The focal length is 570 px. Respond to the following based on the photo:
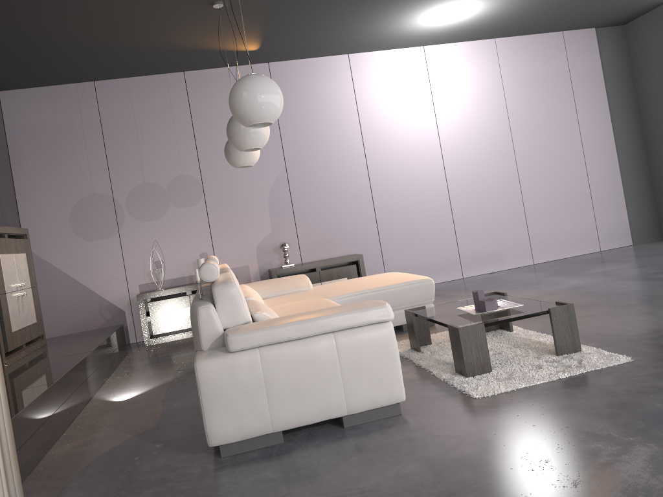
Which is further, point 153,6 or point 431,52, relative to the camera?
point 431,52

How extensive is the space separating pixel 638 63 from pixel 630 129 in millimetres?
880

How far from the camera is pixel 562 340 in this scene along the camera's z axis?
3182 mm

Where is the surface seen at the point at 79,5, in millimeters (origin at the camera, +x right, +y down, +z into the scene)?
(-2008, -1710, 4566)

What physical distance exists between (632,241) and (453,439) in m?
6.57

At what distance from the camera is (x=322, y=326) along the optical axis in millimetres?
2617

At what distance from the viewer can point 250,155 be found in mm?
4832

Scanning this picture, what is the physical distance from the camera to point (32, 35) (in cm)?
498

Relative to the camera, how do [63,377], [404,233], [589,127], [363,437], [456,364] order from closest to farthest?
[363,437] → [456,364] → [63,377] → [404,233] → [589,127]

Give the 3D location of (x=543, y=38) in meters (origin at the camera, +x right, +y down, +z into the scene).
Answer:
(2.83, -2.42, 7.64)

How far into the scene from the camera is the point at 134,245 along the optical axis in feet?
21.4

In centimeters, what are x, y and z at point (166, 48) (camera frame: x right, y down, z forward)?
(-169, -175, 585)

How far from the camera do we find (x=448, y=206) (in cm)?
727

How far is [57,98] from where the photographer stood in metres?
6.42

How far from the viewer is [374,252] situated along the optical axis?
7059 millimetres

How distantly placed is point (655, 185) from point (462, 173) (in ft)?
9.20

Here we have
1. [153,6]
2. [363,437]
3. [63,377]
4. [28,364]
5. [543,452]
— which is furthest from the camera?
[153,6]

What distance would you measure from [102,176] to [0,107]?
1.30 m

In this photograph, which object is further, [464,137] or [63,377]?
[464,137]

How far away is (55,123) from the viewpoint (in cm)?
640

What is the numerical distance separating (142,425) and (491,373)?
196 cm

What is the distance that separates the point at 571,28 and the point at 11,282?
718 cm

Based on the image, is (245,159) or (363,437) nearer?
(363,437)
